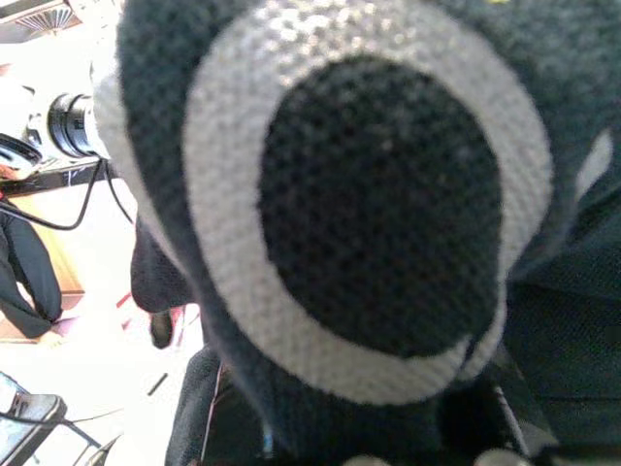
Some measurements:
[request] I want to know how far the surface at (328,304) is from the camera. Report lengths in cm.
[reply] 6.3 centimeters
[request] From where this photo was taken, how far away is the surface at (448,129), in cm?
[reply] 5.6 centimeters
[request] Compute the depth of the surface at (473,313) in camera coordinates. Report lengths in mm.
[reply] 67 millimeters
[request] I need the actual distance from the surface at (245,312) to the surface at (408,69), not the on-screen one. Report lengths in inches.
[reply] 1.8 inches
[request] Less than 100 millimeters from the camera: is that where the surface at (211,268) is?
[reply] yep
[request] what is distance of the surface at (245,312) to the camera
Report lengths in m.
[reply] 0.065 meters
